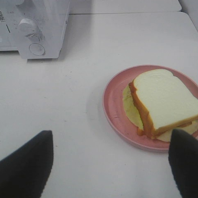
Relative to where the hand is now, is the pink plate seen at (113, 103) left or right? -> Right
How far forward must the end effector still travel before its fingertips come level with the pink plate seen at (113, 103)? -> 11.9 inches
